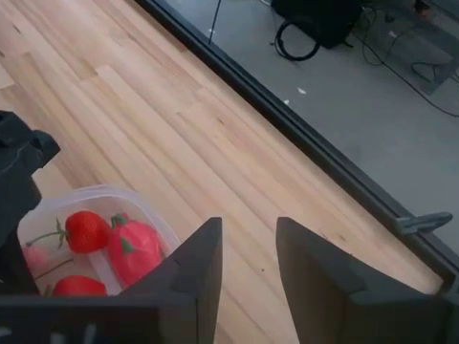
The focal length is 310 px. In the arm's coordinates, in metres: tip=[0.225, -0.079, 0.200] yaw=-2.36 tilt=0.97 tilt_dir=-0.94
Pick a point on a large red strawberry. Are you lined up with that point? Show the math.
Large red strawberry: pixel (134, 244)
Going straight down, the gripper lands at: (183, 324)
Gap right in the image: about -0.053 m
Gap up in the image: about 0.054 m
Image right, in the arm's axes = (cos(yaw), sin(yaw)) = (cos(-2.36), sin(-2.36)) = (-0.710, -0.704)
Image up, in the arm's axes = (-sin(yaw), cos(yaw)) = (0.704, -0.710)
Move = gap right * image right + gap up * image up = -0.053 * (-0.710, -0.704) + 0.054 * (0.704, -0.710) = (0.076, -0.001) m
Target = tip + move = (0.225, -0.079) + (0.076, -0.001) = (0.301, -0.080) m
Length of the move = sqrt(0.076^2 + (-0.001)^2) = 0.076 m
Lined up (within 0.02 m)? 0.076 >= 0.02, so no
